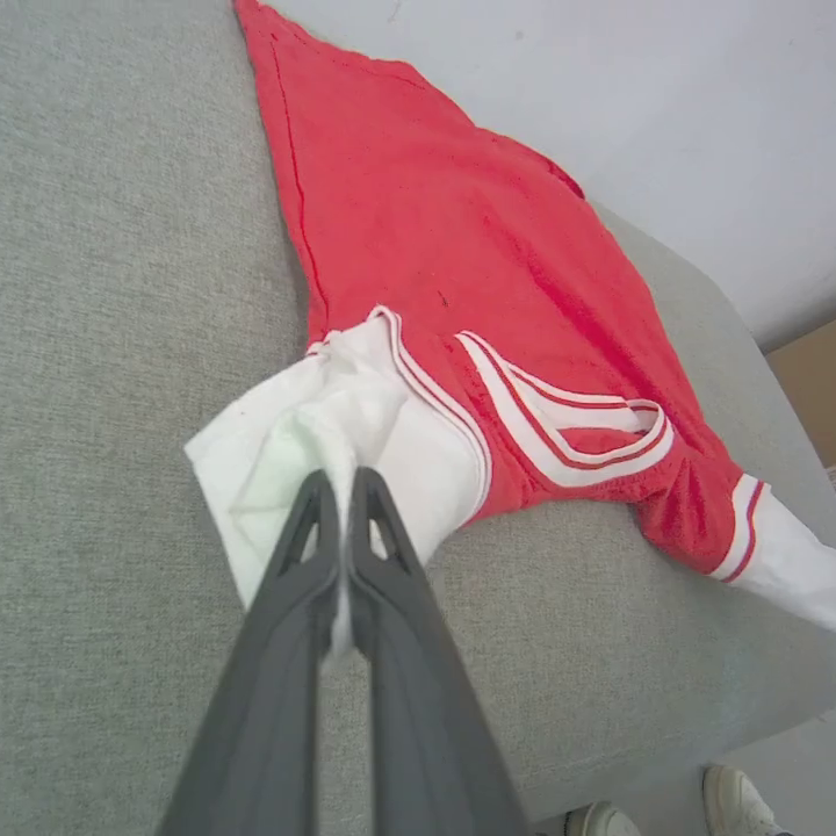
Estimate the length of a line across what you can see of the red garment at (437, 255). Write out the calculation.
Real span ≈ 39.6 cm
Edges: (248, 53), (737, 576)
Apparent span = √((737 - 248)² + (576 - 53)²) = 716 px
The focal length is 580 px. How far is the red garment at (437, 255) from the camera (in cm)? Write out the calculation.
Depth = focal length · real span / apparent span = 580 · 39.6 / 716 = 32.1 cm
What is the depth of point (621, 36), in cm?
58.5
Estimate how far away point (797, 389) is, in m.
1.050
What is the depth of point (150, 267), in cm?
21.4
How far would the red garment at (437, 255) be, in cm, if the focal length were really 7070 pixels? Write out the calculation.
Depth = focal length · real span / apparent span = 7070 · 39.6 / 716 = 391.0 cm
